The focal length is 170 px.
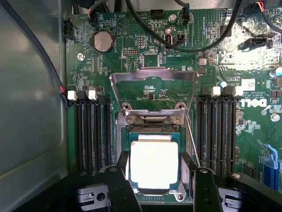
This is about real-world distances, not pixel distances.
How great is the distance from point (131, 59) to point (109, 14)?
0.168ft

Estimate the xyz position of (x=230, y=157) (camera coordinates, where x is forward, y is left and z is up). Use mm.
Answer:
(173, -90, -49)

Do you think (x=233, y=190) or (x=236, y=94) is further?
(x=236, y=94)

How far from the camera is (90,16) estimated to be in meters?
0.16

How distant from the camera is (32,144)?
0.14 m

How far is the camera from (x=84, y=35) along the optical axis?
180mm

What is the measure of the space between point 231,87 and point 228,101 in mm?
14

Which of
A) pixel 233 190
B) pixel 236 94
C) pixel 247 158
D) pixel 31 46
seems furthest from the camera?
pixel 247 158

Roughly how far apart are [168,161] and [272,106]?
12.2 centimetres

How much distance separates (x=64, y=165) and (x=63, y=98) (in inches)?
2.84

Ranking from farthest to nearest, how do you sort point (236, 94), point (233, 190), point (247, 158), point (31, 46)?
point (247, 158), point (236, 94), point (31, 46), point (233, 190)

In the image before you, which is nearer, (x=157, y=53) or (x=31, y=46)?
(x=31, y=46)

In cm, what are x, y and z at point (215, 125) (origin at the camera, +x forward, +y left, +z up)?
(17.2, -7.5, -1.8)

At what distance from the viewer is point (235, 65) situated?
0.17 m

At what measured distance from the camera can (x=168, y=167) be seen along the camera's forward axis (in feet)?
0.47

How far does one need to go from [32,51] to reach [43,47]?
0.02 metres

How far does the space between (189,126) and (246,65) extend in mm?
83

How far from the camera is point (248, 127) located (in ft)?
0.57

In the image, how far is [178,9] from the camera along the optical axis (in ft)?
0.56

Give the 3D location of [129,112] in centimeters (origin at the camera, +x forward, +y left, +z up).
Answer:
(17.4, 1.1, -0.4)

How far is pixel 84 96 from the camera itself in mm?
163

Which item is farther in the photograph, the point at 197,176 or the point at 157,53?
the point at 157,53

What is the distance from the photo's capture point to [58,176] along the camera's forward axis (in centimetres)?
17.4
